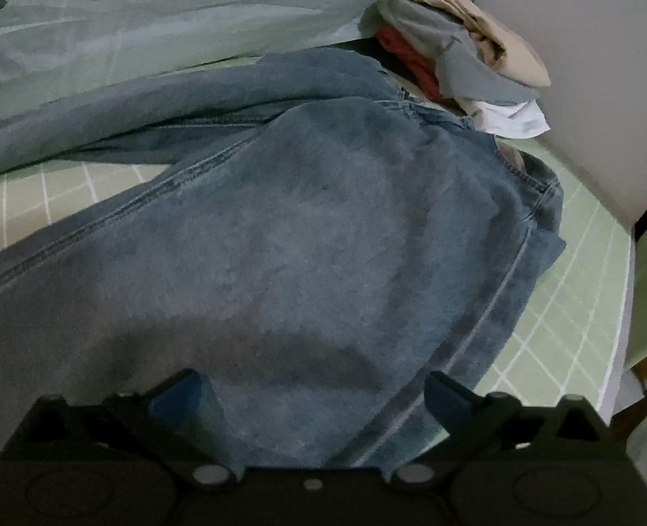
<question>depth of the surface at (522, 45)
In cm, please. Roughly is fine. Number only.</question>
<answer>46</answer>
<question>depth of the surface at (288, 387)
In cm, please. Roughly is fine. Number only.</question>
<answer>15</answer>
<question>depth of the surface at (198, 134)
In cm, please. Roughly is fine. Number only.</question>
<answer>26</answer>
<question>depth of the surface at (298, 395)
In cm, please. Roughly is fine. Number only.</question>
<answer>15</answer>
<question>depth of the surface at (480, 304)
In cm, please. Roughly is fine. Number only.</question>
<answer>20</answer>
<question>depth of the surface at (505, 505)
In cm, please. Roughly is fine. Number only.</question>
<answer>4</answer>
